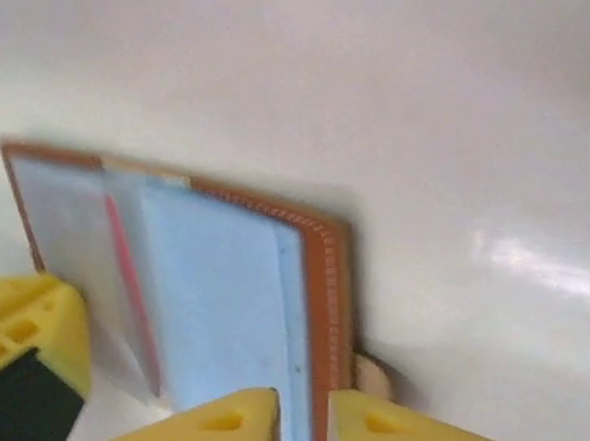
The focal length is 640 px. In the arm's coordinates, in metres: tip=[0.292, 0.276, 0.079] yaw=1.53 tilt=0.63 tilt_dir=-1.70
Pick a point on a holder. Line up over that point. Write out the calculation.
Holder: at (332, 271)
Spot straight below the gripper: (484, 238)
Gap right in the image ≈ -0.034 m
Gap up in the image ≈ -0.017 m
Image right, in the arm's axes = (cos(yaw), sin(yaw)) = (cos(1.53), sin(1.53)) = (0.041, 0.999)
Image up, in the arm's axes = (-sin(yaw), cos(yaw)) = (-0.999, 0.041)
Move = gap right · image right + gap up · image up = -0.034 · (0.041, 0.999) + (-0.017) · (-0.999, 0.041) = (0.016, -0.035) m
Goal = tip + move = (0.292, 0.276) + (0.016, -0.035) = (0.308, 0.241) m
Distance to move = √(0.016² + (-0.035)²) = 0.038 m
Lined up before the move (within 0.02 m)? 0.038 ≥ 0.02, so no
